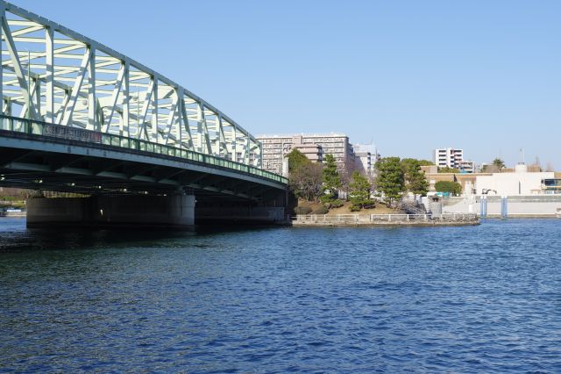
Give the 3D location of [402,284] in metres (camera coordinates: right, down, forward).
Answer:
(7.42, 5.93, 39.28)

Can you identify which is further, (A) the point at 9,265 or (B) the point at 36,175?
(B) the point at 36,175

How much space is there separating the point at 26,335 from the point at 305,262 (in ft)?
98.5

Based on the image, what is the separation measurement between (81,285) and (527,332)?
2438 cm

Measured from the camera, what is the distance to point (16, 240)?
78688 mm

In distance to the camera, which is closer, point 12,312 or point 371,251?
point 12,312

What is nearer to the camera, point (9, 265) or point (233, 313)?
point (233, 313)

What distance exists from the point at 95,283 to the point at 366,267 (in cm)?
2010

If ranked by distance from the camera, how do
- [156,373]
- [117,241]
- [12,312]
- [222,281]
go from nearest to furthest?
[156,373], [12,312], [222,281], [117,241]

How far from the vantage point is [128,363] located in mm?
21672

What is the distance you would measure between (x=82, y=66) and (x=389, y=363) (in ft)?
172

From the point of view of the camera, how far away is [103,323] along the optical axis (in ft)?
89.6

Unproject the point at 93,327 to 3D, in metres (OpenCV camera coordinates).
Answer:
(-7.70, 5.75, 26.64)

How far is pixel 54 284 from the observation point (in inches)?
1495

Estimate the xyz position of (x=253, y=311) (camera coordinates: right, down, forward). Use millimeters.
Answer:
(-1261, 5852, 30547)

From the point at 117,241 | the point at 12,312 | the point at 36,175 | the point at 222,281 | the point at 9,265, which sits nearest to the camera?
the point at 12,312

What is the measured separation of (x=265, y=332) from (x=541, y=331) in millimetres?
11368

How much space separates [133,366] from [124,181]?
175ft

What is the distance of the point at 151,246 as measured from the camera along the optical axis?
66.6 meters

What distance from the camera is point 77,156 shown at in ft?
188

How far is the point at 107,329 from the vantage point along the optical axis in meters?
26.2

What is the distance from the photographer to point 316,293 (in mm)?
35688

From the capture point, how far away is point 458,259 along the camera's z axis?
55094 mm
